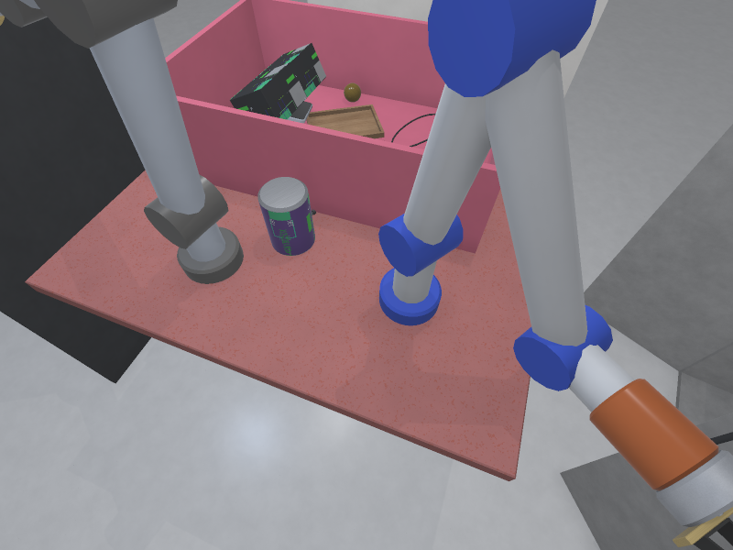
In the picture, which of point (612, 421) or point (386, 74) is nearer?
point (612, 421)

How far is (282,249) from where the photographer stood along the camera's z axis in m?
0.619

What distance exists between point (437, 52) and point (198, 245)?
16.83 inches

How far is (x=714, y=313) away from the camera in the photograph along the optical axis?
1.170m

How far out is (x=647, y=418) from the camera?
33.9 cm

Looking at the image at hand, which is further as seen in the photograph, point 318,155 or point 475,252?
point 475,252

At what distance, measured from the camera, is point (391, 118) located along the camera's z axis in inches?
33.54

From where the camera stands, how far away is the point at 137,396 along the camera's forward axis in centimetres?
132.2

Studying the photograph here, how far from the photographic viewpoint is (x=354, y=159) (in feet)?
1.857

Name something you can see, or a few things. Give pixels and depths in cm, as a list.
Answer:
- can (288,215): 55.4 cm
- tray (349,121): 84.0 cm
- box (282,84): 67.3 cm
- ball (352,93): 85.7 cm

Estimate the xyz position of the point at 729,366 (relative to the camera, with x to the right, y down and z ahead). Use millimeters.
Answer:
(1176, 295, 1240)

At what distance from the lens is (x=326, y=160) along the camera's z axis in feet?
1.925

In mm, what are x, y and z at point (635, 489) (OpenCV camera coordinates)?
(626, 500, 892)

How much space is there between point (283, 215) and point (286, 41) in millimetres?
549

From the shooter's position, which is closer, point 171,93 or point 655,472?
point 655,472

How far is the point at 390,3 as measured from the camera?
105.6 cm

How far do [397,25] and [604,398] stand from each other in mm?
753

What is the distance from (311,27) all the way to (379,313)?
65.8cm
